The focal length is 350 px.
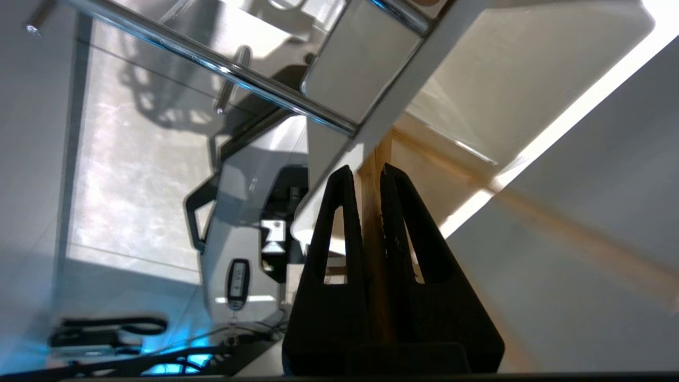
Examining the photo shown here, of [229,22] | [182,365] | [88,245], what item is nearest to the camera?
[182,365]

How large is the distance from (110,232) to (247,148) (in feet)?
2.123

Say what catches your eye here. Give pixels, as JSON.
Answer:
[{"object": "chopsticks", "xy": [371, 223]}]

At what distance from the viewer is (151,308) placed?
1167 millimetres

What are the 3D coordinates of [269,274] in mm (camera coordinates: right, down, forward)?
(-143, 167, 731)

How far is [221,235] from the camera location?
2.074 ft

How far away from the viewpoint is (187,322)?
122.7cm

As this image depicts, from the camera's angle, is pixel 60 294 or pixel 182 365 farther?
pixel 60 294

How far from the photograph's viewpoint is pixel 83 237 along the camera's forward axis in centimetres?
93.7

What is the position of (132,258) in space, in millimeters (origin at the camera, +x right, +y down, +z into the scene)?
(-597, 182, 1005)

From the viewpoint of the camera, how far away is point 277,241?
713mm

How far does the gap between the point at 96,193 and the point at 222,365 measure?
707 millimetres

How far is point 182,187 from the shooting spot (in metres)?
0.856

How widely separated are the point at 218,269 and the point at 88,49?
47.8 centimetres

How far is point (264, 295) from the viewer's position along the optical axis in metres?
0.760

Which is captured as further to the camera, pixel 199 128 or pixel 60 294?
pixel 60 294

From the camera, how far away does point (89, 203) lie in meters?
0.865

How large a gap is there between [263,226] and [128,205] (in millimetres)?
442
